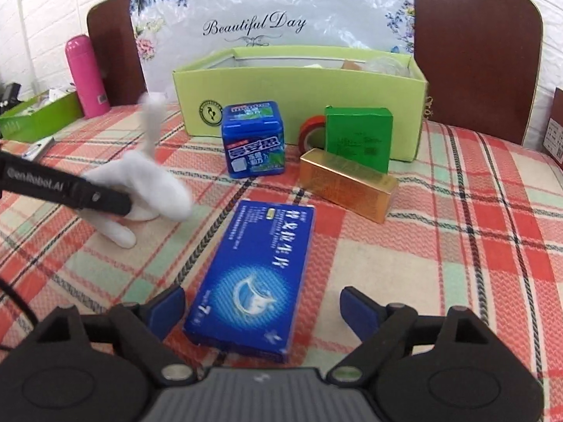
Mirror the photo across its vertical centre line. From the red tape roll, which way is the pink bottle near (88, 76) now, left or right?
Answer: Right.
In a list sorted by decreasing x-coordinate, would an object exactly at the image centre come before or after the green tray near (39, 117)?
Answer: Before.
